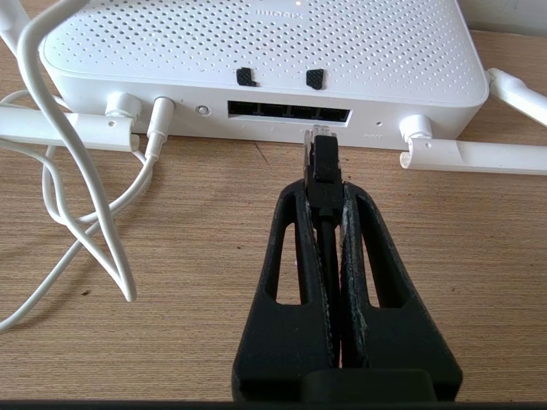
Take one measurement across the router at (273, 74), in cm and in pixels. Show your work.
Real size ~ 19.0 cm
Opposite edges: (49, 74), (486, 74)
Apparent size = 486 - 49 = 437 px
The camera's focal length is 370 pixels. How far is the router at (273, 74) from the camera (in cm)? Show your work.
Depth = focal length * real size / apparent size = 370 * 19.0 / 437 = 16.1 cm
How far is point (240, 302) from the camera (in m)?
0.142
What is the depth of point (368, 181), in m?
0.175
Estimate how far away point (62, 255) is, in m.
0.143
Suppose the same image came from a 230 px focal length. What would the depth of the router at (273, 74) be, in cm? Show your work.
Depth = focal length * real size / apparent size = 230 * 19.0 / 437 = 10.0 cm
